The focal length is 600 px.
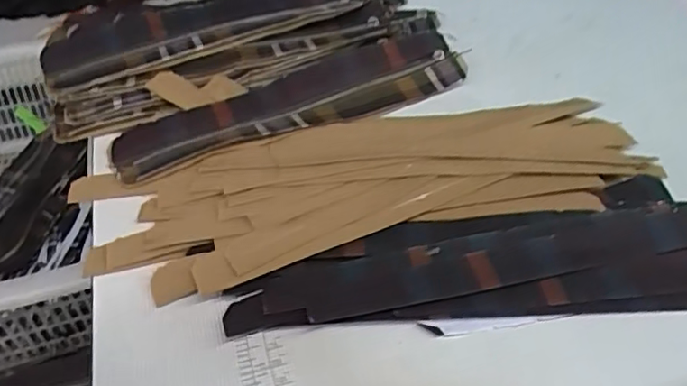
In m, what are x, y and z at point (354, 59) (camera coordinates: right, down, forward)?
(0.009, -0.100, 0.454)

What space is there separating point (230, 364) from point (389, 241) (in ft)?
0.343

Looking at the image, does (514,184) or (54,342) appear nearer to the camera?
(514,184)

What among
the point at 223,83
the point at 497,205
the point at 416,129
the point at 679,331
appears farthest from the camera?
the point at 223,83

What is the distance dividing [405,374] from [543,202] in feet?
0.431

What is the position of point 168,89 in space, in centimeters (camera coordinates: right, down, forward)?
(-12.6, -7.4, 43.1)

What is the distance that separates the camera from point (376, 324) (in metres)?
0.295

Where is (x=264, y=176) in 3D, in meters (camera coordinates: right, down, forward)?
(-0.047, -0.010, 0.362)

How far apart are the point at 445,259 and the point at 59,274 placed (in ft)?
1.015

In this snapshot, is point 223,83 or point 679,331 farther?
point 223,83

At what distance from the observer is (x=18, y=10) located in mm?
1705

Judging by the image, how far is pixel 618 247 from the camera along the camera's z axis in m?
0.318

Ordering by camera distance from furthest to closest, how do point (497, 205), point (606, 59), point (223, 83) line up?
point (606, 59) → point (223, 83) → point (497, 205)

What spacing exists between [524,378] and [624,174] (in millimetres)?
156

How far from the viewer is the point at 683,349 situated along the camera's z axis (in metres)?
0.284

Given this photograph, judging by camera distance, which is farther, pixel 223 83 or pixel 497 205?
pixel 223 83

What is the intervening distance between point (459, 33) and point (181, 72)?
0.230 meters

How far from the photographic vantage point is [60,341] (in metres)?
0.544

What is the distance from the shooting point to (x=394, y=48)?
0.464m

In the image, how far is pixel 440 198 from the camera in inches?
13.60

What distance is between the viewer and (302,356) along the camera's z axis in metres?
0.285

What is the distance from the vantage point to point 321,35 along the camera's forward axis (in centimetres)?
47.7

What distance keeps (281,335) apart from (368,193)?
10.0 centimetres
